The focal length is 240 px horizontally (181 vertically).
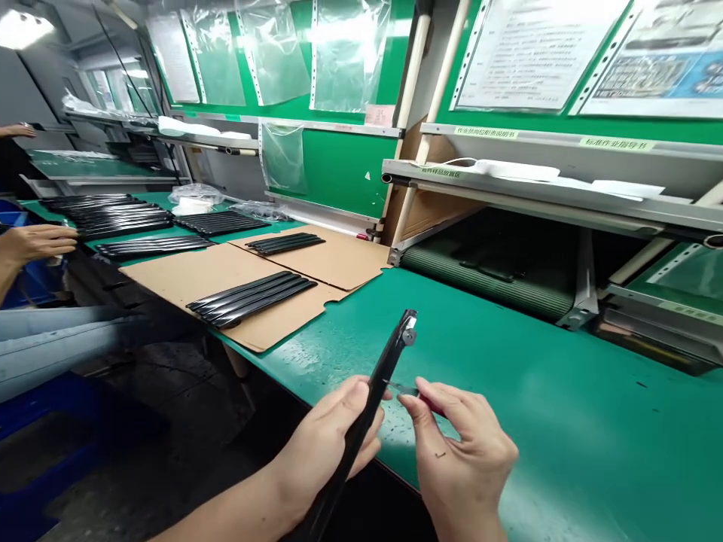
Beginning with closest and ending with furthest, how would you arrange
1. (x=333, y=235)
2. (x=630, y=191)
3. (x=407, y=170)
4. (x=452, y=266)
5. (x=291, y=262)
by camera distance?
(x=630, y=191)
(x=407, y=170)
(x=452, y=266)
(x=291, y=262)
(x=333, y=235)

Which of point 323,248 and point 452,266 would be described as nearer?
point 452,266

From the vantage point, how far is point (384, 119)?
26.03 inches

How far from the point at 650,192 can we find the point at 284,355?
2.201ft

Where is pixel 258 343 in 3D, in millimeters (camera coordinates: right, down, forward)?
(-173, 161, 413)

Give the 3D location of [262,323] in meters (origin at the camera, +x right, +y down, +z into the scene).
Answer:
(-0.187, 0.132, 0.464)

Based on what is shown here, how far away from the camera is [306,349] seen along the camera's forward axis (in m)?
0.41

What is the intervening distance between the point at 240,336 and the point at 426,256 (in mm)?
497

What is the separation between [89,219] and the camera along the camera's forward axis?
0.86 meters

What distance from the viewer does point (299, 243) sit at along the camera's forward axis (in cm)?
82.1

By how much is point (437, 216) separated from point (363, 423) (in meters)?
0.73

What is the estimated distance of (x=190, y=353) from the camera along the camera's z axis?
54.80 inches

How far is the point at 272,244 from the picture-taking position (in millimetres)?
767

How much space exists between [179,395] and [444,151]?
1.68 m

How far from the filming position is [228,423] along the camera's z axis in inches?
41.43

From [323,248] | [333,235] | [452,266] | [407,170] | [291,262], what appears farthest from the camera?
[333,235]

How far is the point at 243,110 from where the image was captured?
0.88 meters

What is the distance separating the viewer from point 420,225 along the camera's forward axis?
2.588ft

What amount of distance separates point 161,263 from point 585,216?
960mm

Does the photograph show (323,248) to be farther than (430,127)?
Yes

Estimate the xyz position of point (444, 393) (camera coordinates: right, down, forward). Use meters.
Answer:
(0.077, 0.151, 0.220)

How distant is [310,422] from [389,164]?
62.1 centimetres

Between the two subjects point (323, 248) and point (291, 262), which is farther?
point (323, 248)
